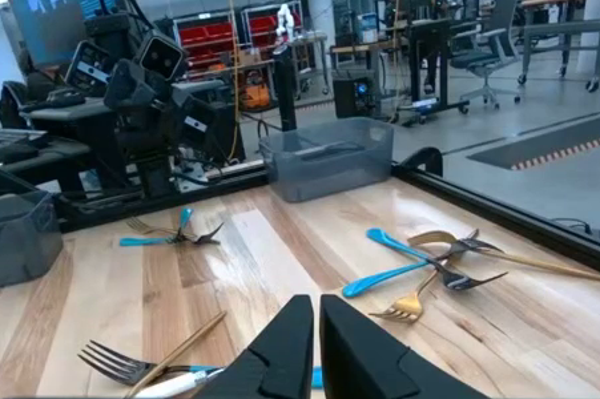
- If the gold fork at (x=406, y=310) is the target, which direction of camera turn would worsen the aim, right or left?
= left
- If the gold fork at (x=406, y=310) and the gold utensil at (x=213, y=322) were both pushed leftward across the camera's view, which of the gold utensil at (x=213, y=322) or the gold fork at (x=406, y=310) would be in the lead?
= the gold utensil
